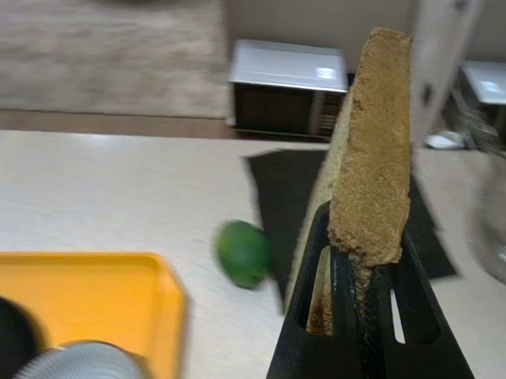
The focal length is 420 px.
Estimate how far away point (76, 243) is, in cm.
53.0
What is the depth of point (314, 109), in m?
1.827
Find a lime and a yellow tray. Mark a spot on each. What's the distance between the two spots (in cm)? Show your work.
Lime: pixel (241, 243), depth: about 49.2 cm
Yellow tray: pixel (106, 297), depth: about 49.2 cm
Gap across the image: about 17.2 cm
Depth gap = 49.2 - 49.2 = 0.0 cm
Distance = sqrt(gap across the image^2 + depth gap^2) = sqrt(17.2^2 + 0.0^2) = 17.2 cm
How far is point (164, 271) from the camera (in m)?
0.501
